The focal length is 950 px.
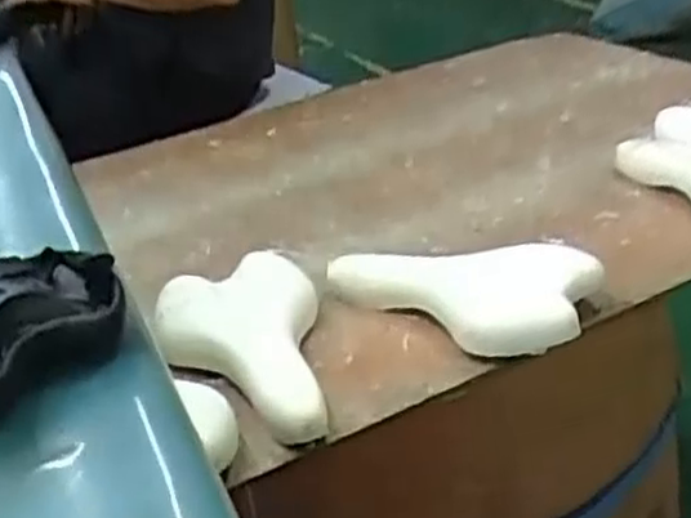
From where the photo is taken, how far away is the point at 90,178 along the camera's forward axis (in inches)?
54.21

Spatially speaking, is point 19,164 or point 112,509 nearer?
point 112,509

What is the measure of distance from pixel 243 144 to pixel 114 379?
95.2cm

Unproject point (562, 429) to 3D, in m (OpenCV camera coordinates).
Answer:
(0.228, 0.179, 0.991)

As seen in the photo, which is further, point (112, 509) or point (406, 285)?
point (406, 285)

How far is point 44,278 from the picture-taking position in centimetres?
65.7

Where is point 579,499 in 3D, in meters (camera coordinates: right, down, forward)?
(0.265, 0.272, 1.070)

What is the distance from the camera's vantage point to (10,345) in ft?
1.98

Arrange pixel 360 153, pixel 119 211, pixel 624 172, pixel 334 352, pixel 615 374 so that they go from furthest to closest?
pixel 360 153 > pixel 119 211 > pixel 624 172 > pixel 615 374 > pixel 334 352

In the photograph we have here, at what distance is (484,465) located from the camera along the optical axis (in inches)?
37.31

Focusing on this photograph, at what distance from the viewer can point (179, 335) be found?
2.961 ft

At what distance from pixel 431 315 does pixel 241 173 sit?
24.58 inches

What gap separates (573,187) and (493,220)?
0.374 ft

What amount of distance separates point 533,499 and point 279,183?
2.145 ft

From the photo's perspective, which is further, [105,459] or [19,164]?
[19,164]

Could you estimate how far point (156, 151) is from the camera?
4.912 feet

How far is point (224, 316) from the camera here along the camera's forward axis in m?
0.90

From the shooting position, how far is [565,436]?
39.34 inches

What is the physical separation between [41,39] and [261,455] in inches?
50.67

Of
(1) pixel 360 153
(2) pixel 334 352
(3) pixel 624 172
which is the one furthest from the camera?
(1) pixel 360 153

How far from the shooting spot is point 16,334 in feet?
2.00

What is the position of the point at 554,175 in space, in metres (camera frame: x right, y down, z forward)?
(0.269, -0.107, 1.212)

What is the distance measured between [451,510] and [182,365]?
30.9 cm
